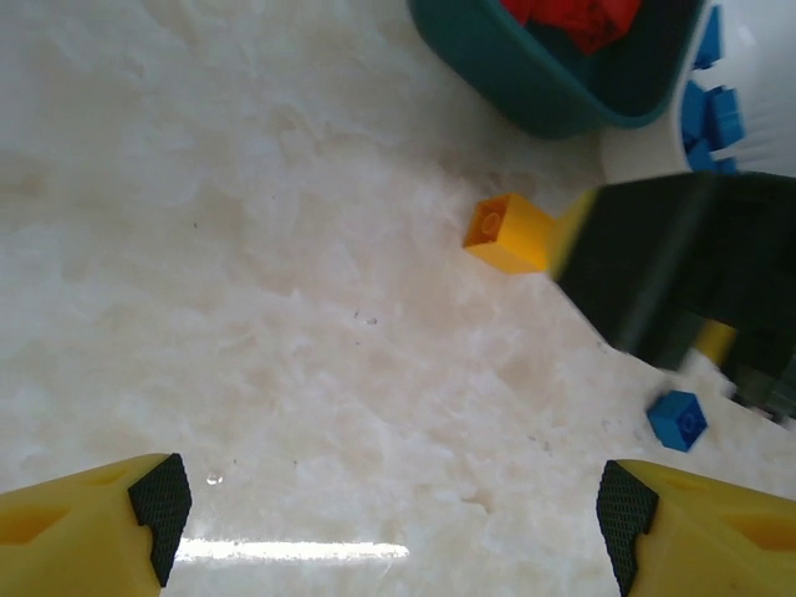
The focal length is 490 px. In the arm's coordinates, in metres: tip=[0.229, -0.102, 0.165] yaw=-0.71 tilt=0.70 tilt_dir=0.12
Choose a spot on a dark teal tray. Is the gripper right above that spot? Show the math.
Dark teal tray: at (560, 92)
Where the gripper would land: (230, 386)
Offset right in the picture ≈ 0.150 m
Offset up in the picture ≈ 0.150 m
Picture right, in the arm's axes = (cos(yaw), sin(yaw)) = (cos(-0.71), sin(-0.71)) = (0.758, -0.652)
Picture up, in the arm's axes = (-sin(yaw), cos(yaw)) = (0.652, 0.758)
Move = offset right · picture right + offset up · picture up = 0.150 · (0.758, -0.652) + 0.150 · (0.652, 0.758) = (0.211, 0.016) m
Target = tip + move = (0.229, -0.102) + (0.211, 0.016) = (0.440, -0.086) m
Length of the move = √(0.211² + 0.016²) = 0.212 m
Lined up (within 0.02 m)? 0.212 ≥ 0.02, so no
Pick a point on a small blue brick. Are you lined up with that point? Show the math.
Small blue brick: at (675, 417)
Where the gripper would land: (230, 386)
Offset right in the picture ≈ 0.302 m
Offset up in the picture ≈ -0.037 m
Picture right, in the arm's axes = (cos(yaw), sin(yaw)) = (cos(-0.71), sin(-0.71)) = (0.758, -0.652)
Picture up, in the arm's axes = (-sin(yaw), cos(yaw)) = (0.652, 0.758)
Move = offset right · picture right + offset up · picture up = 0.302 · (0.758, -0.652) + (-0.037) · (0.652, 0.758) = (0.205, -0.225) m
Target = tip + move = (0.229, -0.102) + (0.205, -0.225) = (0.434, -0.327) m
Length of the move = √(0.205² + (-0.225)²) = 0.304 m
Lined up (within 0.02 m)? 0.304 ≥ 0.02, so no
